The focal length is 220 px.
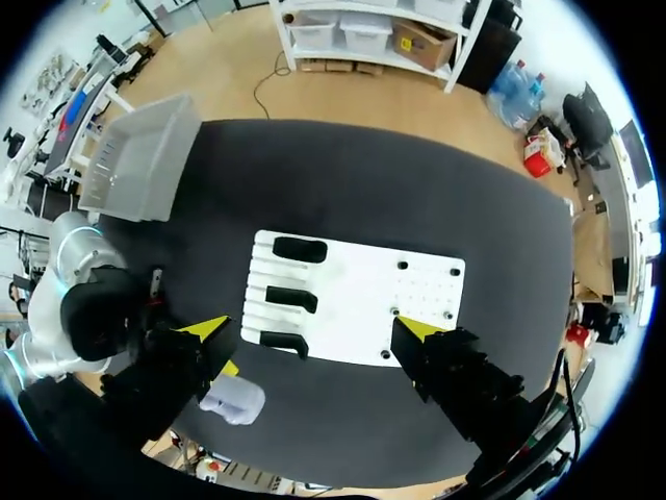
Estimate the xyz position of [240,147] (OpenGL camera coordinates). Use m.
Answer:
(-0.132, 0.159, -0.326)

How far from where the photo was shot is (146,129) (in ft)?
1.149

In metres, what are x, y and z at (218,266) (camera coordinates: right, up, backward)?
(-0.152, -0.034, -0.303)

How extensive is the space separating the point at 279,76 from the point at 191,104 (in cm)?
134.6

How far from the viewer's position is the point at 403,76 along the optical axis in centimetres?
113.6

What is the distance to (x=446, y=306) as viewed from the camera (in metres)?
0.255

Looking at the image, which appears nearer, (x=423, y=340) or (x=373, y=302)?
(x=423, y=340)

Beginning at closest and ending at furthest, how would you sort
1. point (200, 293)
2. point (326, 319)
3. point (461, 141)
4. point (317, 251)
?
point (317, 251), point (326, 319), point (200, 293), point (461, 141)

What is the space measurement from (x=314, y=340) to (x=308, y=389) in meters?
0.083

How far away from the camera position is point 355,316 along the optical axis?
267 mm

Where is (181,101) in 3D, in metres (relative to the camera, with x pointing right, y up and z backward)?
(-0.254, 0.260, -0.281)

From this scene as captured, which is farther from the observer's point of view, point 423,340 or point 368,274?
point 368,274

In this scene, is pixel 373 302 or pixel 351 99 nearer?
pixel 373 302

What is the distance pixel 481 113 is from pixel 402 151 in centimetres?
149.1

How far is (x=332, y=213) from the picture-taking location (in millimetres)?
295

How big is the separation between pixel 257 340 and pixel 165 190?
11.21 inches

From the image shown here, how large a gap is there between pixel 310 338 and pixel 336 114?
1.255m

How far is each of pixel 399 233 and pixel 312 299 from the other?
0.142 meters

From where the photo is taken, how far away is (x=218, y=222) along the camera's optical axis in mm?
311

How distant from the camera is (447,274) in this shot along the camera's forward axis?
0.856ft

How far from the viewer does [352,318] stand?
267 mm

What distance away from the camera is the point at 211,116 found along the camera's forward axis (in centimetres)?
125.7

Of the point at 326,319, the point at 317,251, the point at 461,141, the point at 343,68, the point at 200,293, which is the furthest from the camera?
the point at 343,68
